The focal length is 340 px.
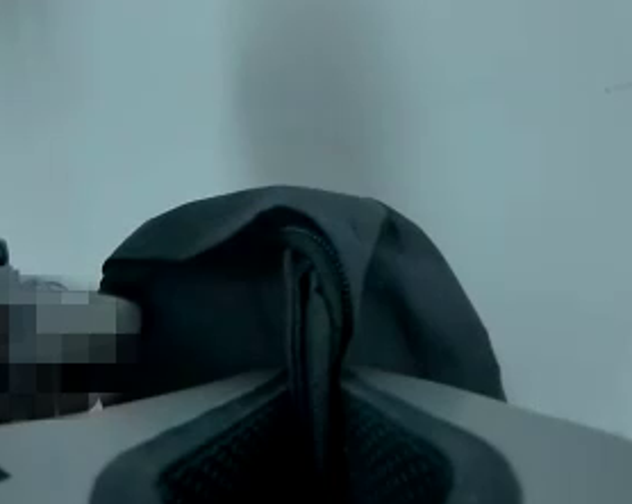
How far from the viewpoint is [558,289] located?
0.298 metres

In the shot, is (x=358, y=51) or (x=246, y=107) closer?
(x=358, y=51)

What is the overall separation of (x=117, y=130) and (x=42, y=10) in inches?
30.54

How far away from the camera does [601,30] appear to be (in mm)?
188

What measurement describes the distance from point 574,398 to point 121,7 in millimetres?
1005

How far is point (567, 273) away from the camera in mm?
286

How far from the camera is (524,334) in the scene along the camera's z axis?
33.8cm

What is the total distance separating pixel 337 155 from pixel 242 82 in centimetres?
18.7

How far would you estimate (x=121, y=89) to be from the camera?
0.639 meters

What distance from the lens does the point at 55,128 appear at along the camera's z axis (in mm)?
995

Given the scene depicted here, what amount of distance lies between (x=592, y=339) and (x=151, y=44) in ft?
2.619

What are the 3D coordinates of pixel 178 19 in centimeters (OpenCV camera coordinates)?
(-23.7, -38.0, 46.8)

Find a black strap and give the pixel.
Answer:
[303, 348]

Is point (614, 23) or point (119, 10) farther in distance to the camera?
point (119, 10)

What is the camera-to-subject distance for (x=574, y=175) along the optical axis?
25.0 centimetres

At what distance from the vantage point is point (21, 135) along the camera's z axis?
3.218ft

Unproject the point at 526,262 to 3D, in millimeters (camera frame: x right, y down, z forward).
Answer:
(204, 16, 306)

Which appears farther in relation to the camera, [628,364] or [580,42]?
[628,364]
